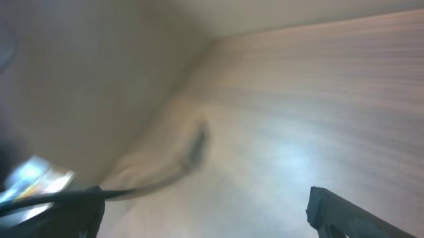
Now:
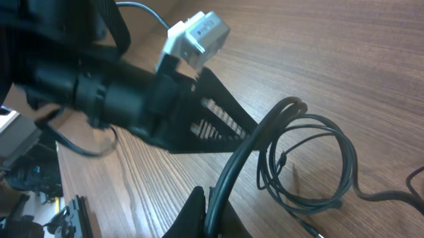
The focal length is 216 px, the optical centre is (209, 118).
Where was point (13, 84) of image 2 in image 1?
moved
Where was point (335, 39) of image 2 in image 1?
[336, 80]
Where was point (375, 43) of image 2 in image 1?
[379, 80]
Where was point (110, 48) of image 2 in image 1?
moved
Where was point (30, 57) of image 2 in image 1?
moved
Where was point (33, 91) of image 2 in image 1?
moved
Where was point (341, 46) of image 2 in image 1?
[343, 87]
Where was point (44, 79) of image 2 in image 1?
moved
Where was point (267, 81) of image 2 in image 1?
[270, 131]
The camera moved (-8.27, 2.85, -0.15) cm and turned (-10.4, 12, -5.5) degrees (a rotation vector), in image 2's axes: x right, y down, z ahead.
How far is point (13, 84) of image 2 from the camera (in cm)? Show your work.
Match in image 1: it moved, so can't triangulate
Estimated depth ~ 16.2 cm
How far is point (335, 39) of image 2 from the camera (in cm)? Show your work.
Match in image 1: (336, 80)
Lens distortion: small
With the camera's turn undone = (336, 80) rotated by (10.4, -12, 5.5) degrees = (290, 53)
Disparity in x = 290 - 335 = -45 px
Pixels from centre = 290 - 209 = 81 px
Depth = (focal length * move right - pixels from centre * move ahead) / disparity = (216 * (-8.27) - 81 * (-0.15)) / (-45) = (-1786.32 - (-12.15)) / (-45) = -1774.17 / (-45) = 39.4 cm
